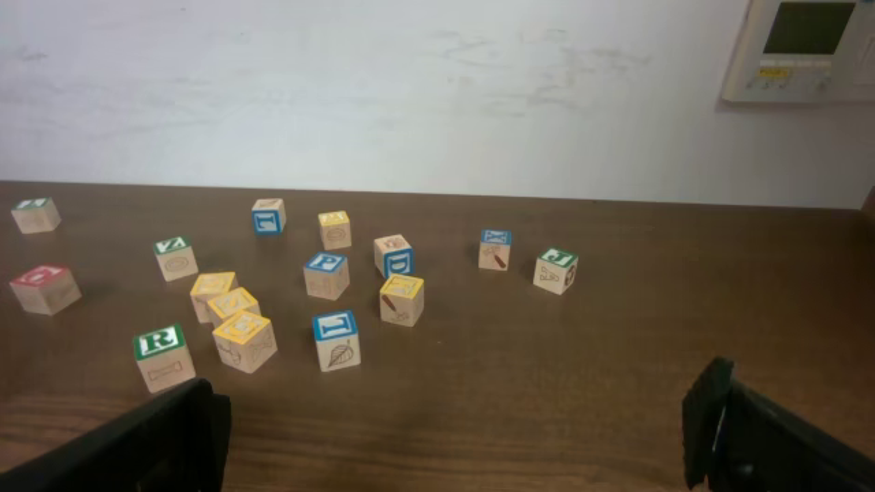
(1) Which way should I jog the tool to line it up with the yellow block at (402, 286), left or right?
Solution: Left.
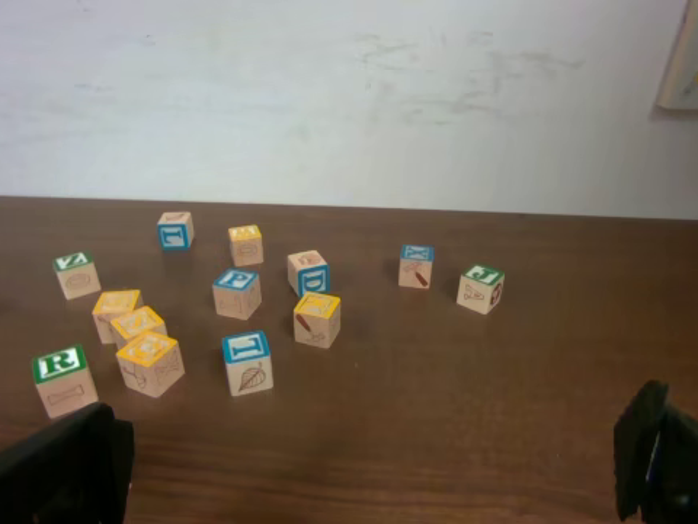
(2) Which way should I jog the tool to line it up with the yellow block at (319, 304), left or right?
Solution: Left.
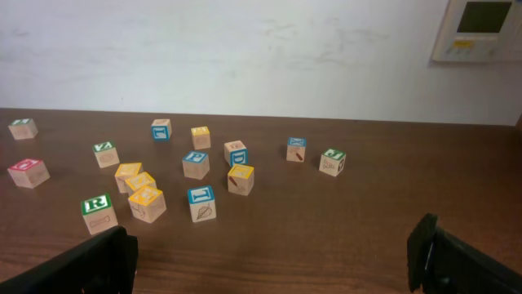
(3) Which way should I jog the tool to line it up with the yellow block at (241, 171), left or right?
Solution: Left.
